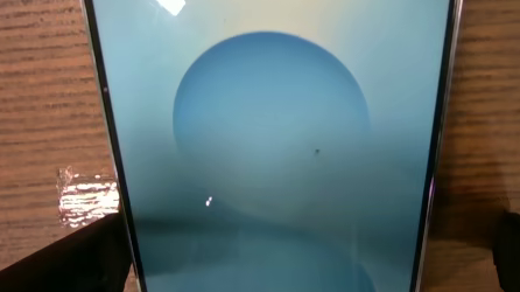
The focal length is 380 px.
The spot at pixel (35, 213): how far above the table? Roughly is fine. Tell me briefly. Measured up from the table, the spot at pixel (35, 213) is at 0 cm.
